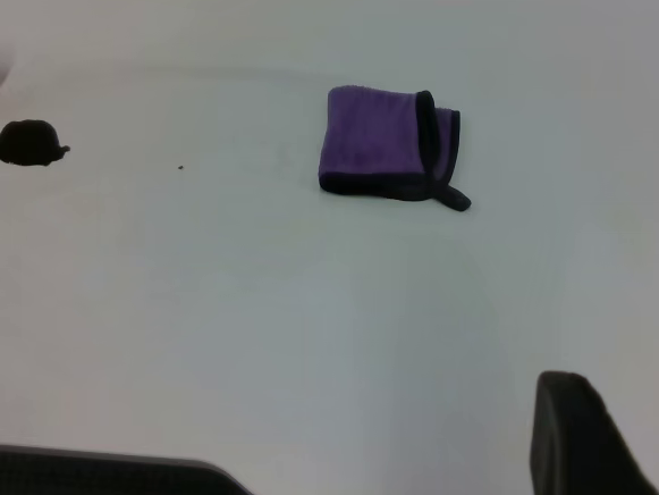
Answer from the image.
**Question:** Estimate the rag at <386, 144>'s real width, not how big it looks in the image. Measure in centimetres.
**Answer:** 11.6 cm

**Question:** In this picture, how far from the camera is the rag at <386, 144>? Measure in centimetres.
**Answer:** 59.4 cm

